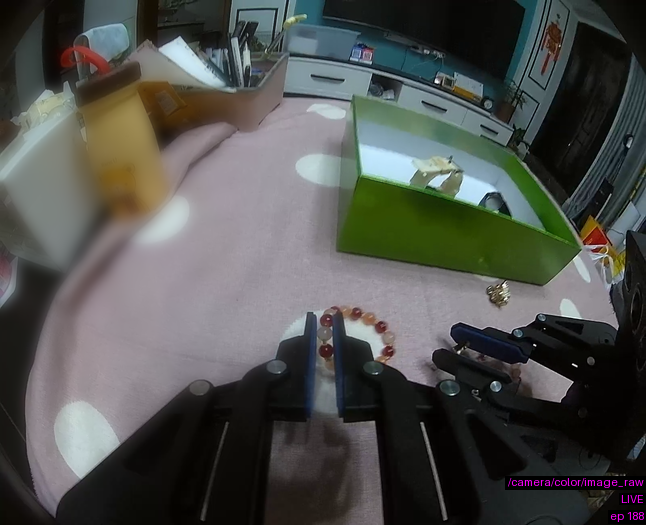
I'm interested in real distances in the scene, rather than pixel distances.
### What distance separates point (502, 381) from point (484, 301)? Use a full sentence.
Measured point to point, point (502, 381) and point (484, 301) are 107 millimetres apart.

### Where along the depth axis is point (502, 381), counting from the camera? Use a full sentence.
From where the picture was taken, point (502, 381) is about 98 millimetres away.

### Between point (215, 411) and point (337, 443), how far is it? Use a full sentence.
The distance from point (337, 443) to point (215, 411) is 86 millimetres.

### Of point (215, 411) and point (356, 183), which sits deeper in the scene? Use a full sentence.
Comparing point (215, 411) with point (356, 183), the object at greater depth is point (356, 183).

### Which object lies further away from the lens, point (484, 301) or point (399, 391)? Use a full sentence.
Of the pair point (484, 301) and point (399, 391), the one farther out is point (484, 301).

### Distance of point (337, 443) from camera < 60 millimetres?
no

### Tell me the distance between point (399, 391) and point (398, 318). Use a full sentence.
The direct distance between point (399, 391) and point (398, 318) works out to 107 millimetres.

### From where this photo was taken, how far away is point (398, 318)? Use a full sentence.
In camera coordinates, point (398, 318) has a depth of 169 millimetres.

